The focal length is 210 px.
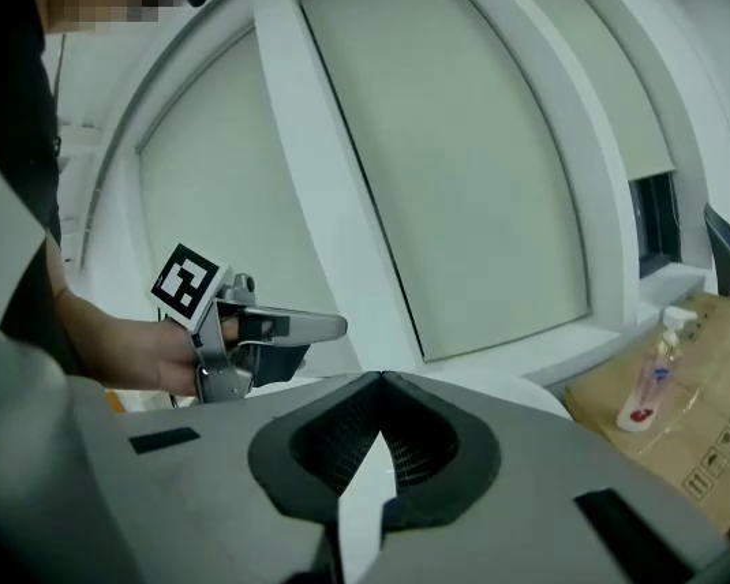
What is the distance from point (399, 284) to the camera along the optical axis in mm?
832

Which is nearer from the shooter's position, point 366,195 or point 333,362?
point 366,195

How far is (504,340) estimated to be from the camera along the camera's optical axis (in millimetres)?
771

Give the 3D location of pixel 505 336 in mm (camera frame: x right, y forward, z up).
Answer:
(597, 766, -200)

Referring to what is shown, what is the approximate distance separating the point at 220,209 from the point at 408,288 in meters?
1.085

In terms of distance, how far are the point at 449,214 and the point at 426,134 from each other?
0.328 metres

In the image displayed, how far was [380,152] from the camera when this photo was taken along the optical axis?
2.279 feet

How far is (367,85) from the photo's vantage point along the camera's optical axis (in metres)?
0.614

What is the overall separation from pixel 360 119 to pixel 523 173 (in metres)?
0.677

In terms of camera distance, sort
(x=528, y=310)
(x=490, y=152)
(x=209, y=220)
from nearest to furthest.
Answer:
(x=490, y=152)
(x=528, y=310)
(x=209, y=220)

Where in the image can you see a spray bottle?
(652, 373)

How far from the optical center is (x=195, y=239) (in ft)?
3.550

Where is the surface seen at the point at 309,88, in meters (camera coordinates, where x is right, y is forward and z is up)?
(-0.216, 0.529, 0.718)

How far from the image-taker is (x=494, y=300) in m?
0.742

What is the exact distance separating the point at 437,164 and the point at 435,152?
0.049 m

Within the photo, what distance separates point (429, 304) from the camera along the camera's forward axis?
0.825 meters

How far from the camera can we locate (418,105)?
60.0 centimetres

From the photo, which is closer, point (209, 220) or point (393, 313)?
point (393, 313)
